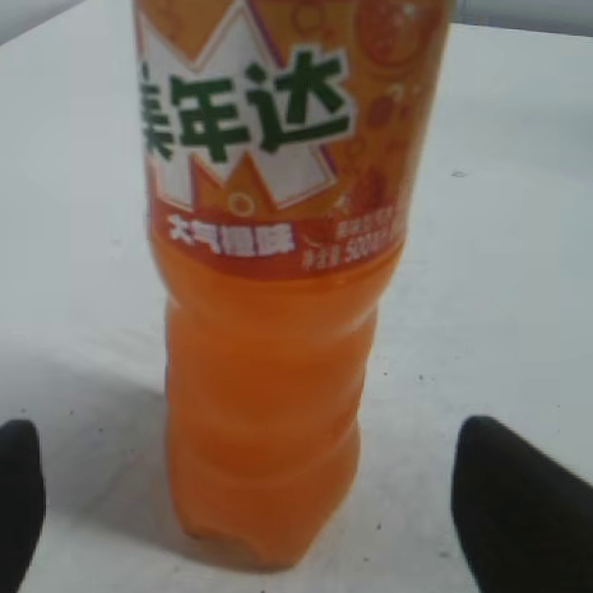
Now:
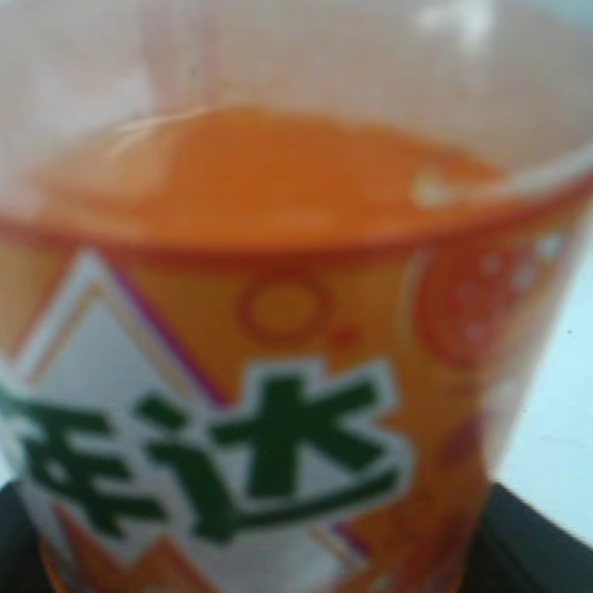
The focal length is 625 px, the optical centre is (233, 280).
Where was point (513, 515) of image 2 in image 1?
on the gripper
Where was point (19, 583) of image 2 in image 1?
on the gripper
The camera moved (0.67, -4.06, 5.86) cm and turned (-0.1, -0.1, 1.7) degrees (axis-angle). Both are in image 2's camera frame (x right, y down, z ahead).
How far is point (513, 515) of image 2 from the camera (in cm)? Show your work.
In image 1: it moves with the camera, so can't triangulate
Depth ≈ 8.5 cm
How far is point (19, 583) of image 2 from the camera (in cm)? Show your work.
In image 1: it moves with the camera, so can't triangulate
Depth ≈ 7.5 cm
